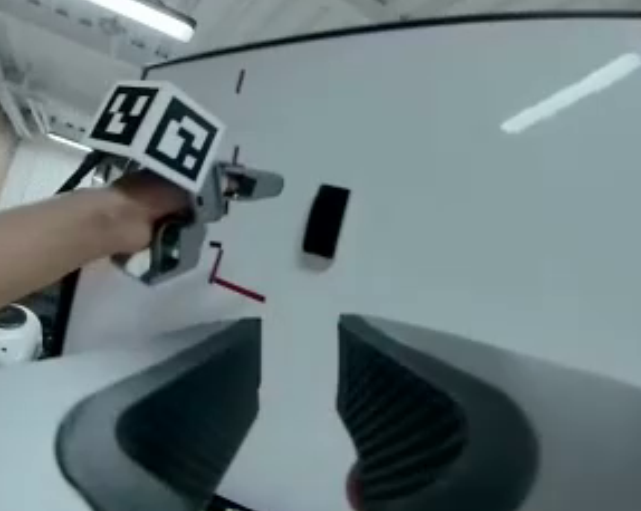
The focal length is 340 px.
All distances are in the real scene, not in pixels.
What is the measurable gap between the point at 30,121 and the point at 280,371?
211.75 inches

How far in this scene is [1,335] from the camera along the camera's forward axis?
1143 millimetres

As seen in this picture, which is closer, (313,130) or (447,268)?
(447,268)

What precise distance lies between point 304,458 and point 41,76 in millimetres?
4649

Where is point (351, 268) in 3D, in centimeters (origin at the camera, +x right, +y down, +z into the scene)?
(4.6, 2.0, 51.1)

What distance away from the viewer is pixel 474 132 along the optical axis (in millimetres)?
474

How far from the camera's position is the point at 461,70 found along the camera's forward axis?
0.489 m

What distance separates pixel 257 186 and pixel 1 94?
4.677 metres

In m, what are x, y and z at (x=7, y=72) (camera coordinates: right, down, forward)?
(-3.808, -1.922, 2.675)

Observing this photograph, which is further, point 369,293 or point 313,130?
point 313,130

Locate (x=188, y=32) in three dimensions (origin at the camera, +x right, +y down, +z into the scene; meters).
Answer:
(-0.786, -1.279, 1.589)

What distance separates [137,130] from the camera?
0.195 metres

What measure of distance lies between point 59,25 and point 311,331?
329.0 cm

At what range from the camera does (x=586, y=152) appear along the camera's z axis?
41.6 centimetres

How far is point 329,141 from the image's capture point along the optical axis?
551mm

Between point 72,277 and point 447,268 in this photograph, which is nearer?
point 447,268

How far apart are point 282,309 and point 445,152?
347 mm

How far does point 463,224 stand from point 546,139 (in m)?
0.184

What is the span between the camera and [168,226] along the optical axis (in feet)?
0.851

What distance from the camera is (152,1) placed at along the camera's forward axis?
135.8 centimetres

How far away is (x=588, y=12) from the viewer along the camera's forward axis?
0.421 meters

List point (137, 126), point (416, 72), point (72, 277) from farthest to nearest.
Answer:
point (72, 277) > point (416, 72) > point (137, 126)

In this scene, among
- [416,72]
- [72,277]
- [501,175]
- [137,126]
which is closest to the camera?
[137,126]
